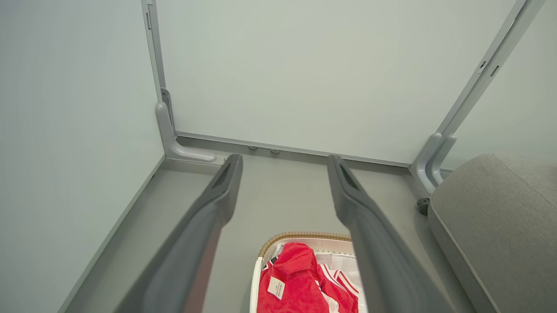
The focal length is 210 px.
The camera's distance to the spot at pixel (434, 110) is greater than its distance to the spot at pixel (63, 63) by 0.437 meters.
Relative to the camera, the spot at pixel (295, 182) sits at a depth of 0.773 meters.
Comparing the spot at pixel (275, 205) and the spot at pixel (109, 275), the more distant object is the spot at pixel (275, 205).
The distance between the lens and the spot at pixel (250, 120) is 0.736 meters.
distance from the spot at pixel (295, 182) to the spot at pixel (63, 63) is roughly 0.660 meters
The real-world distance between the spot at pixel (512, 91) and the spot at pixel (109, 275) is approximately 1.284 meters.
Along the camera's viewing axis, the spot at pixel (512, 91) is 0.671 meters out.
